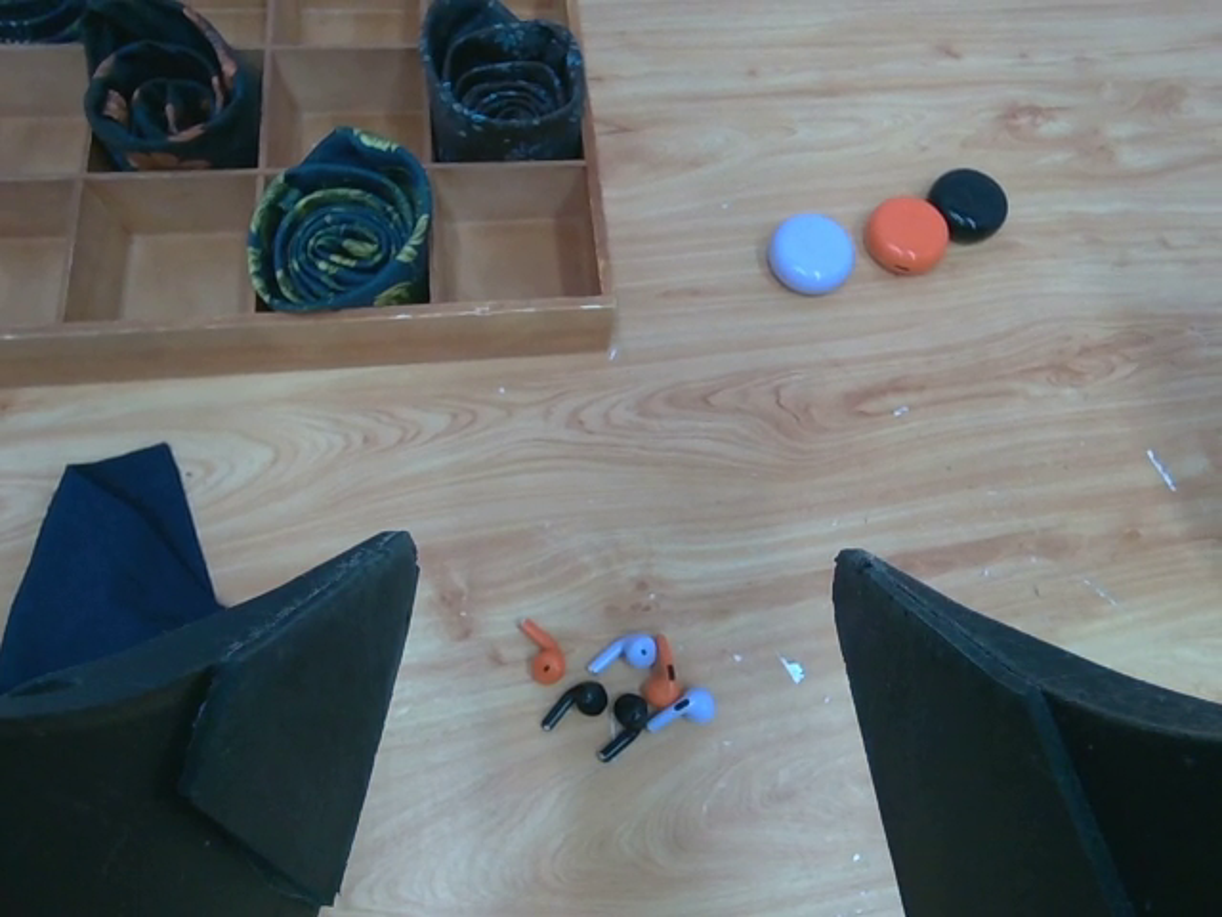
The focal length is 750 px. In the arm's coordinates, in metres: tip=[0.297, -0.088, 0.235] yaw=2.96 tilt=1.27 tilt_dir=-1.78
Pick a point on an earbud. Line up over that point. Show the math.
Earbud: at (587, 696)
Spot straight below the gripper: (581, 683)
Offset right in the image ≈ 0.003 m
Offset up in the image ≈ -0.006 m
Image right, in the arm's axes = (cos(yaw), sin(yaw)) = (cos(2.96), sin(2.96)) = (-0.984, 0.181)
Image up, in the arm's axes = (-sin(yaw), cos(yaw)) = (-0.181, -0.984)
Move = offset right × image right + offset up × image up = 0.003 × (-0.984, 0.181) + (-0.006) × (-0.181, -0.984) = (-0.002, 0.006) m
Goal = tip + move = (0.297, -0.088) + (-0.002, 0.006) = (0.295, -0.082) m
Length of the move = √((-0.002)² + 0.006²) = 0.006 m
Already lined up (within 0.02 m)? 0.006 < 0.02, so yes
